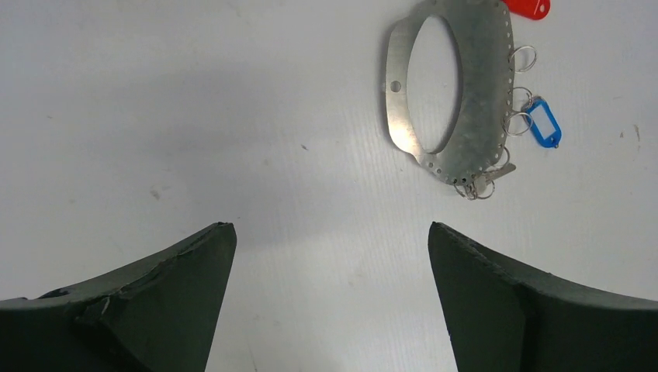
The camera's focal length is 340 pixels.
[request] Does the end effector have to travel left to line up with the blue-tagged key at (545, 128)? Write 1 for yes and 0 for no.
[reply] 0
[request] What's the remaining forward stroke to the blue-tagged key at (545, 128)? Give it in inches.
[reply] 6.1
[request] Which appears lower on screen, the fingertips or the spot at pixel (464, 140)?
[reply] the fingertips
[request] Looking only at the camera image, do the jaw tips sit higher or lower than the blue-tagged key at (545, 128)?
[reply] lower
